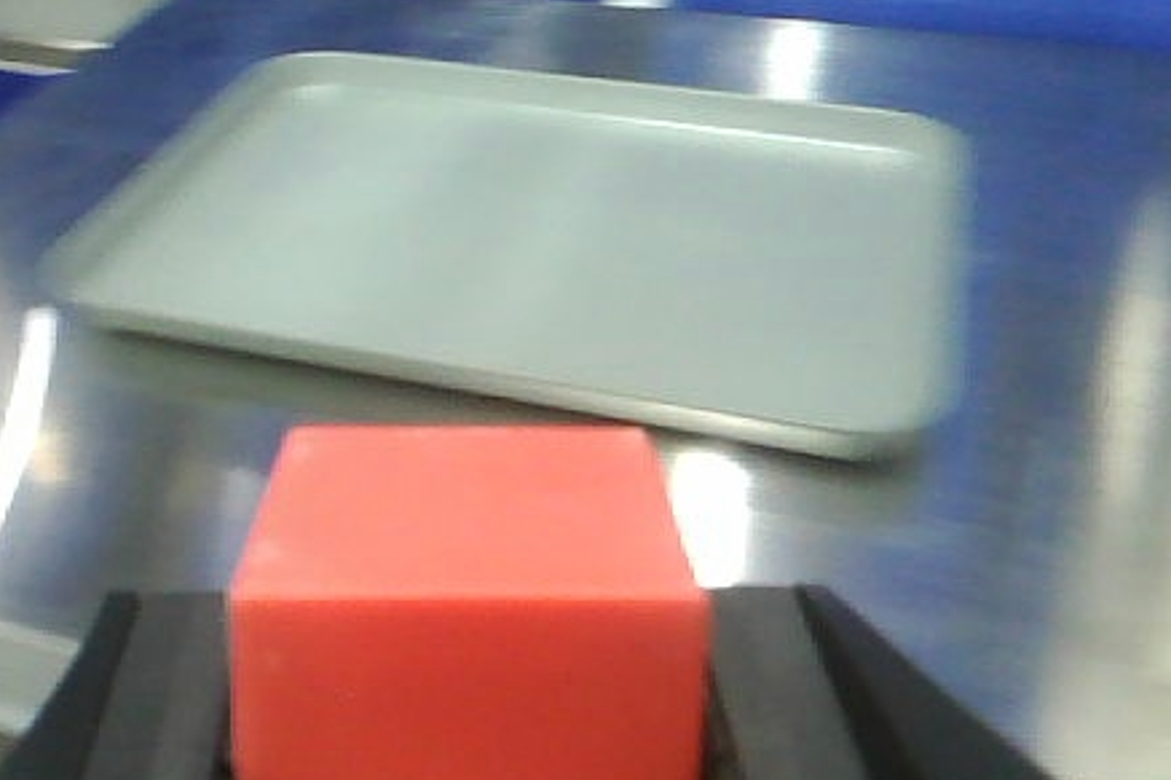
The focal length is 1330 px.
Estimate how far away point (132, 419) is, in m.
0.512
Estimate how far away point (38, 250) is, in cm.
61.5
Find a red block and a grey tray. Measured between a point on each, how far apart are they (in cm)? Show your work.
Red block: at (472, 607), depth ≈ 9.2 cm
Grey tray: at (711, 264), depth ≈ 57.1 cm
Offset in the image plane ≈ 11.6 cm
Depth offset = 57.1 − 9.2 = 47.9 cm
Distance = √(offset in the image plane² + depth offset²) = √(11.6² + 47.9²) = 49.3 cm
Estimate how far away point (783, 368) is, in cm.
51.0
